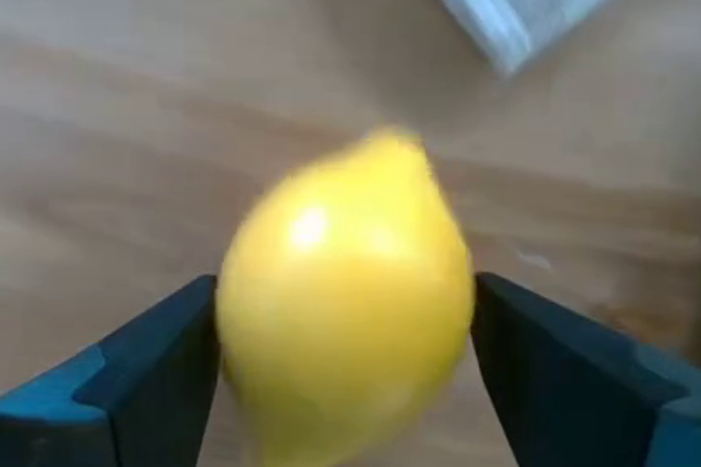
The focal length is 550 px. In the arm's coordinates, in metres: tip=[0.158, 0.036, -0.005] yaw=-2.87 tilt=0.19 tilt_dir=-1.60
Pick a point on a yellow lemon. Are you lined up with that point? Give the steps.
Yellow lemon: at (345, 288)
Where the gripper would land: (349, 296)
Gap right in the image ≈ -0.005 m
Gap up in the image ≈ 0.012 m
Image right, in the arm's axes = (cos(yaw), sin(yaw)) = (cos(-2.87), sin(-2.87)) = (-0.963, -0.268)
Image up, in the arm's axes = (-sin(yaw), cos(yaw)) = (0.268, -0.963)
Move = gap right × image right + gap up × image up = -0.005 × (-0.963, -0.268) + 0.012 × (0.268, -0.963) = (0.008, -0.010) m
Target = tip + move = (0.158, 0.036) + (0.008, -0.010) = (0.166, 0.026) m
Distance to move = √(0.008² + (-0.010)²) = 0.013 m
Lined up (within 0.02 m)? 0.013 < 0.02, so yes
